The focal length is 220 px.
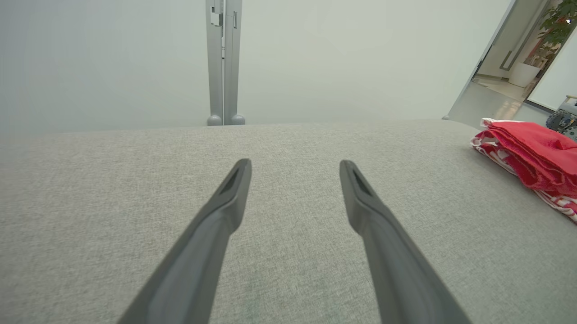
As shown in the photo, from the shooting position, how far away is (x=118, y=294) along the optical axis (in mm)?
133

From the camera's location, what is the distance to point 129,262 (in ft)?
0.488

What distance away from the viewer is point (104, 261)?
146mm

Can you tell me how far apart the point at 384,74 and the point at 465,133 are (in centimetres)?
35.4

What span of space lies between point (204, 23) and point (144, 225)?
1.588 ft

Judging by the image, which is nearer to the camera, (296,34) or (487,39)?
(296,34)

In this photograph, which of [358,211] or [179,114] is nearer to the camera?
[358,211]

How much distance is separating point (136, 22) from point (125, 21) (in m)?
0.019

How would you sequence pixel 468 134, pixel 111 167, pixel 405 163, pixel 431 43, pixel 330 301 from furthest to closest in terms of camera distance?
pixel 431 43 > pixel 468 134 > pixel 405 163 > pixel 111 167 > pixel 330 301

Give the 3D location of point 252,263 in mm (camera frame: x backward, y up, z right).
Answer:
(-163, -81, -27)

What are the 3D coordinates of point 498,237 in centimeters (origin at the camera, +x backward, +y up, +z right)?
(-22.6, -8.8, 22.5)

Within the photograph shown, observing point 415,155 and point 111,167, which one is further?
point 415,155

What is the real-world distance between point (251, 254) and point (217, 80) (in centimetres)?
51.4

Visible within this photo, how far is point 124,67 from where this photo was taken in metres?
0.485

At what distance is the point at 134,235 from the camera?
0.165 meters

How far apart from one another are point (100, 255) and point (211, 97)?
0.507m

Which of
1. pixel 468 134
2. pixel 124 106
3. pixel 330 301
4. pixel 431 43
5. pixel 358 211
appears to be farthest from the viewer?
pixel 431 43

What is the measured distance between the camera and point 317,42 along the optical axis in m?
0.604

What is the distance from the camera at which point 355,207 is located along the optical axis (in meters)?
0.083

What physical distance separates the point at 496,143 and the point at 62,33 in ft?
2.705

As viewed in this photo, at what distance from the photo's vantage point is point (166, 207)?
190 millimetres

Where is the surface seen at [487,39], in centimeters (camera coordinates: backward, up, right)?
(-80.6, 44.5, 76.2)

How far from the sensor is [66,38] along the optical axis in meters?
0.418
